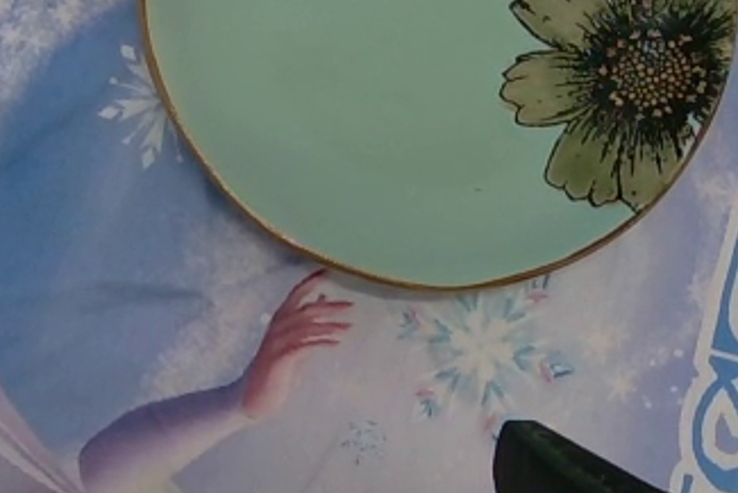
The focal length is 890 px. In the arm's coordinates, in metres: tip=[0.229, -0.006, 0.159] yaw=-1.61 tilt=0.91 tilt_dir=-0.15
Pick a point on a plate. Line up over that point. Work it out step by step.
Plate: at (439, 1)
Where the gripper would land: (186, 393)
Error right in the picture ≈ 0.083 m
Error up in the picture ≈ 0.131 m
Picture right, in the arm's axes = (cos(yaw), sin(yaw)) = (cos(-1.61), sin(-1.61)) = (-0.039, -0.999)
Picture up, in the arm's axes = (-sin(yaw), cos(yaw)) = (0.999, -0.039)
Move = error right · picture right + error up · picture up = 0.083 · (-0.039, -0.999) + 0.131 · (0.999, -0.039) = (0.128, -0.088) m
Target = tip + move = (0.229, -0.006) + (0.128, -0.088) = (0.357, -0.094) m
Distance to move = √(0.128² + (-0.088)²) = 0.155 m
Lined up before moving (within 0.02 m)? 0.155 ≥ 0.02, so no
